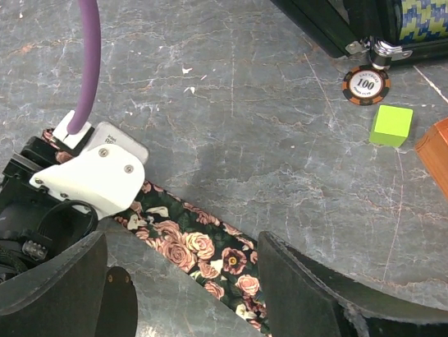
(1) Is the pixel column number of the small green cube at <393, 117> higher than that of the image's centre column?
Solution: Yes.
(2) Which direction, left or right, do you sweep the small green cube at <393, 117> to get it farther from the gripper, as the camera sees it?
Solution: Right.
